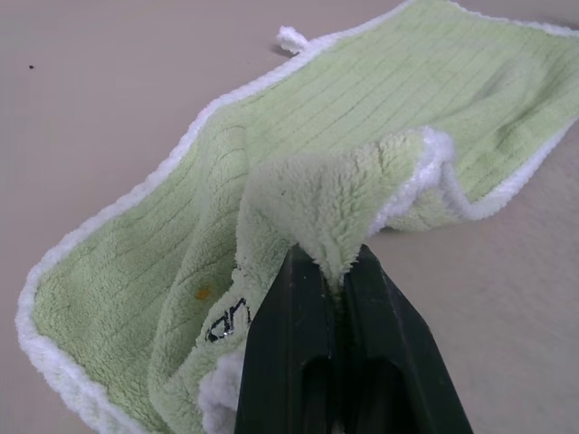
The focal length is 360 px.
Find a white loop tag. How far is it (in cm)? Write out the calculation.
Pixel: (292, 37)
Edge pixels: (284, 49), (298, 33)
Span in pixels = √((298 − 284)² + (49 − 33)²) = 21 px
Physical span ≈ 1.2 cm
Distance from the camera = focal length × physical span ÷ span in pixels = 360 × 1.2 ÷ 21 = 20.6 cm
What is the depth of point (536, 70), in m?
0.200
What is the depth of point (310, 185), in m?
0.076
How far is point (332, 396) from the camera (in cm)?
6.2
